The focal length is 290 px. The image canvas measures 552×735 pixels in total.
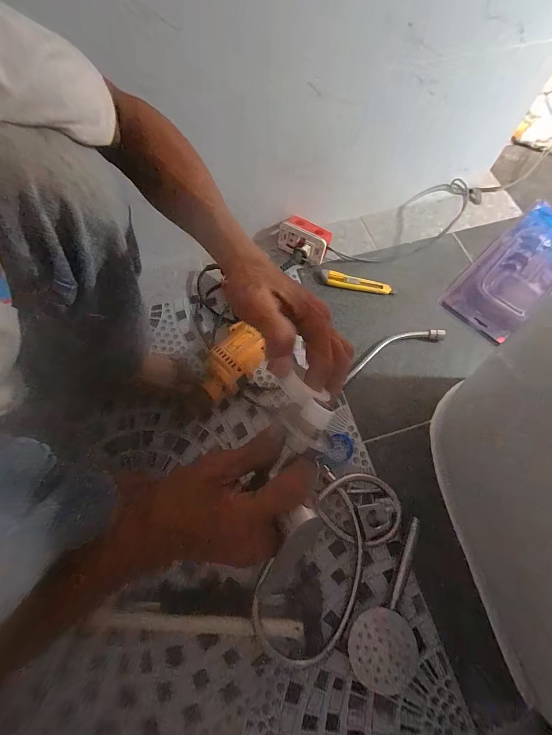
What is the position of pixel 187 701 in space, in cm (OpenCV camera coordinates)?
(-11.6, 45.0, 40.8)

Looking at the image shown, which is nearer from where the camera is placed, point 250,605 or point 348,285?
point 250,605

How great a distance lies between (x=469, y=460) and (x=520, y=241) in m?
0.503

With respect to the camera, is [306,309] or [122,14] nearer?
[306,309]

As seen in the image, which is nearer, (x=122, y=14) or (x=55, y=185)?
(x=55, y=185)

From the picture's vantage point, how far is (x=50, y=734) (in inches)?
15.60

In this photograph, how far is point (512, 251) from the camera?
608mm

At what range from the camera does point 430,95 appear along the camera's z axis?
0.491 meters

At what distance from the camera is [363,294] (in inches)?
24.31

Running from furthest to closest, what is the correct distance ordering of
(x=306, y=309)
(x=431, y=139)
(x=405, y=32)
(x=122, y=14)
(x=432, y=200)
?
(x=432, y=200), (x=431, y=139), (x=405, y=32), (x=122, y=14), (x=306, y=309)

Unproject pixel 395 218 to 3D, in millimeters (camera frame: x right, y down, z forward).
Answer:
(293, -362, 690)

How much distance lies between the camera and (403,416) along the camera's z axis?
0.529 m

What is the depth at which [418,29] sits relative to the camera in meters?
0.396

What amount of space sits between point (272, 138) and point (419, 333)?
452 millimetres

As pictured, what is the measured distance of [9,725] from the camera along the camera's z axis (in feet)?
1.281

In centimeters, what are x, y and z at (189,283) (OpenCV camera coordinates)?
(-18.8, -18.8, 65.4)

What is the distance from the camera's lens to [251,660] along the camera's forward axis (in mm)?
418

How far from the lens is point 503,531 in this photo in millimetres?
442

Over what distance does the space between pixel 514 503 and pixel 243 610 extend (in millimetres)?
440

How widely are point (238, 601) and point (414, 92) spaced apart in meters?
0.854

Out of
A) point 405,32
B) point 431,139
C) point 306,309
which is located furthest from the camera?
point 431,139

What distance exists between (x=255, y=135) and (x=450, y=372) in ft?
1.838

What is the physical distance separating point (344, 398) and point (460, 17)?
0.587 metres
